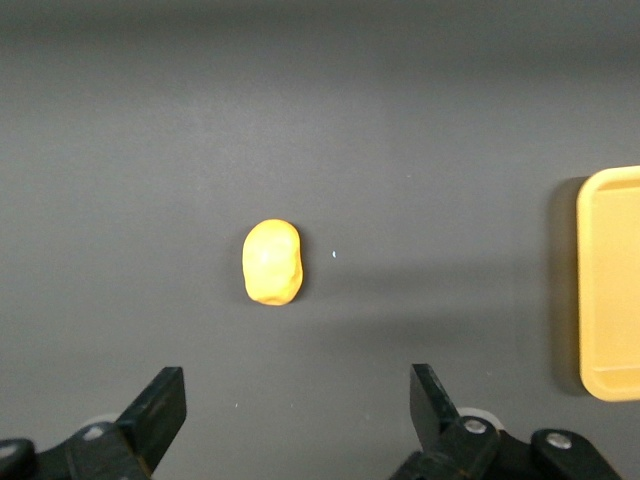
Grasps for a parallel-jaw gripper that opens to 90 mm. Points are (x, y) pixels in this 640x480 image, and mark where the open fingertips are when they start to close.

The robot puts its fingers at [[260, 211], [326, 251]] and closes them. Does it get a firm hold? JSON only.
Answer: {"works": false, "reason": "slips"}

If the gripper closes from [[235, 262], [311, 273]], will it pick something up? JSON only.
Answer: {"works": true}

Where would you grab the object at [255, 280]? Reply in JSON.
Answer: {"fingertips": [[236, 261], [310, 260]]}

